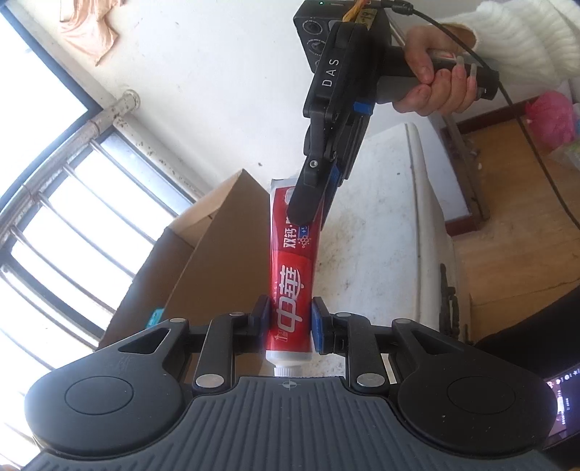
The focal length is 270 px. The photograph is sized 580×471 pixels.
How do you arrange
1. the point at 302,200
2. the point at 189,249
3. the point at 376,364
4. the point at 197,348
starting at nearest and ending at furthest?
the point at 376,364
the point at 197,348
the point at 302,200
the point at 189,249

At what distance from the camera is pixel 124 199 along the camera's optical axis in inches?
25.50

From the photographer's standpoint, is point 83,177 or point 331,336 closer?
point 331,336

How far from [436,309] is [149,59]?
0.845 meters

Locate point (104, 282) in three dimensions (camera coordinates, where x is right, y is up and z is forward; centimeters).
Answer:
(-48.2, -12.3, 56.3)

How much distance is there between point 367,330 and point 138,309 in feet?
1.031

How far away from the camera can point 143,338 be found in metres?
0.075

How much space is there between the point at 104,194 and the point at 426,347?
0.782 m

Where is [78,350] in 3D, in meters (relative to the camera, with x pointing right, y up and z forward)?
(-0.497, -0.270, 0.433)

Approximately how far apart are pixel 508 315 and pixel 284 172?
710 mm

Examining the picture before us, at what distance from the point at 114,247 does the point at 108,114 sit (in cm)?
39.3

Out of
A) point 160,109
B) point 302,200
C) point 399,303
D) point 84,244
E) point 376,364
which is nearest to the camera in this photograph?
point 376,364

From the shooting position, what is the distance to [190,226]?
345mm

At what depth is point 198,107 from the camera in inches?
26.13

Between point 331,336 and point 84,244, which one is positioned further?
point 84,244

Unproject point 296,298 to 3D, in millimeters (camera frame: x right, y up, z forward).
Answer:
(2, -29, 121)

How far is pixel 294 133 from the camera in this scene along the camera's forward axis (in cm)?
66.3

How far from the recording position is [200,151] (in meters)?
0.779

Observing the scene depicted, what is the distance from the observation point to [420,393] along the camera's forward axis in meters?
0.050

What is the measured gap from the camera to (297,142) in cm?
68.1

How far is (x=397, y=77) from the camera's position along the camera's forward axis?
0.152 meters

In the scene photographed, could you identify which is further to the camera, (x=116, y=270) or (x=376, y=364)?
(x=116, y=270)

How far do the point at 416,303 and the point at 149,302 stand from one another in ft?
1.029
